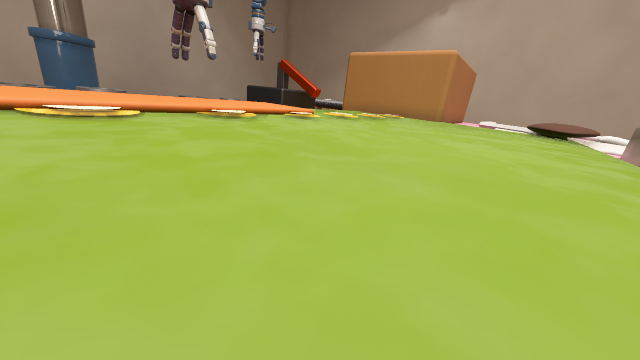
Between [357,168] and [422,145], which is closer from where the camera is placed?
[357,168]

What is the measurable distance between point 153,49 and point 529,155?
8.374ft

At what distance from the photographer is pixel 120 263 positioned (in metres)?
0.044

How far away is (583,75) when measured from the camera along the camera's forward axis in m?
1.494

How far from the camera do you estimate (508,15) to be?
1.653 meters

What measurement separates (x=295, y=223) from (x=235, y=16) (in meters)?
2.961

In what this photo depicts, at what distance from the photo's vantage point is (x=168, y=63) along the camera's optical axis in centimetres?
205.9

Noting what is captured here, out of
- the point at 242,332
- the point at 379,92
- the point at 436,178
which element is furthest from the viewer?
the point at 379,92

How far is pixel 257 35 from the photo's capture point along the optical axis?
1060 mm

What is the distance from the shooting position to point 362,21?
229.9 centimetres

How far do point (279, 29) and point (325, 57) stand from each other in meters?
0.705

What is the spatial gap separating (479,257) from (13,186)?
0.128m

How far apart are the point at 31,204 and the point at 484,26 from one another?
2.396 meters

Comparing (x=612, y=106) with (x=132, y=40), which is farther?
(x=132, y=40)

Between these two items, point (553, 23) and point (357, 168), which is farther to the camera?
point (553, 23)

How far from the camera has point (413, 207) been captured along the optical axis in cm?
8.3

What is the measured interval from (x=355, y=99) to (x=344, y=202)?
80.0cm

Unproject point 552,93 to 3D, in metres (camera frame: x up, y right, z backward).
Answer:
(0.579, 1.555, -1.594)

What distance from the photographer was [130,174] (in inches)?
3.35

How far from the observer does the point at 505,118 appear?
1.771 metres

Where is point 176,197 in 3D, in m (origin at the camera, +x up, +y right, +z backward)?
(-0.005, -0.043, -0.072)

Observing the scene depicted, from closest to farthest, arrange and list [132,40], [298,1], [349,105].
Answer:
[349,105], [132,40], [298,1]

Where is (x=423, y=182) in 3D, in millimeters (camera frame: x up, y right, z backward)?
(-1, 49, -113)
